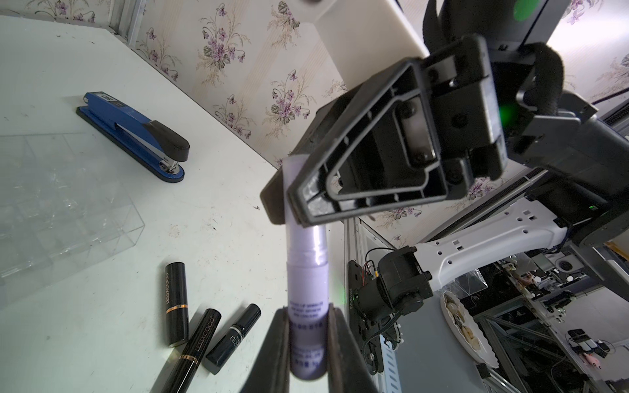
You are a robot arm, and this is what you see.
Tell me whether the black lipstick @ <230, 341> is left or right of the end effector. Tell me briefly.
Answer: The black lipstick @ <230, 341> lies to the gripper's left.
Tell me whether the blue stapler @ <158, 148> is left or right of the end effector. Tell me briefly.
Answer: The blue stapler @ <158, 148> lies to the gripper's left.
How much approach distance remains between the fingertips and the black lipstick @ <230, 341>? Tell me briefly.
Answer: To be level with the black lipstick @ <230, 341>, the gripper must still advance 8.5cm.
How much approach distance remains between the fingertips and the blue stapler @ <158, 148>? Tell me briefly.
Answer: Depth-wise, along the approach, the blue stapler @ <158, 148> lies in front of the fingers by 24.7cm.
